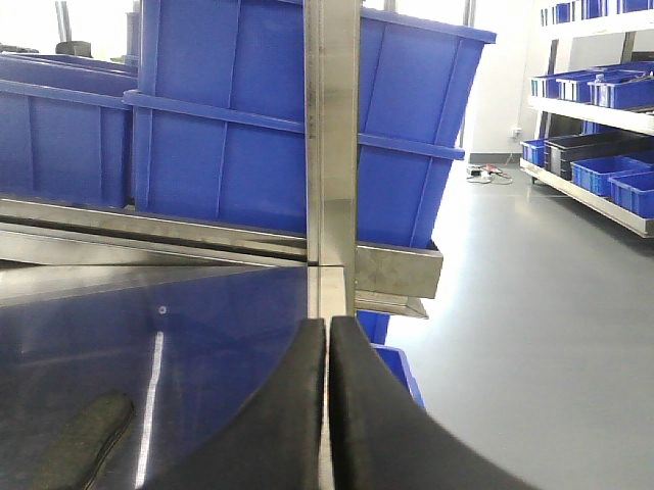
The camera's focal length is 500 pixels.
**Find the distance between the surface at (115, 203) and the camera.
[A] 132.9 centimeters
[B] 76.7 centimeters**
B

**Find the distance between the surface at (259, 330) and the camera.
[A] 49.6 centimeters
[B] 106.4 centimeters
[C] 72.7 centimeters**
A

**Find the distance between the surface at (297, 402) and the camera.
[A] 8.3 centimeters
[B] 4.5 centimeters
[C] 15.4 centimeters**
A

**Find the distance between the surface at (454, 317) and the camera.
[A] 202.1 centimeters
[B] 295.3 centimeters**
A

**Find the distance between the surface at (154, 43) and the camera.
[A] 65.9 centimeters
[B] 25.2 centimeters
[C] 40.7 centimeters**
A

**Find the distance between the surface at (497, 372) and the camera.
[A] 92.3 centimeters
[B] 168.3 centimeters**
B

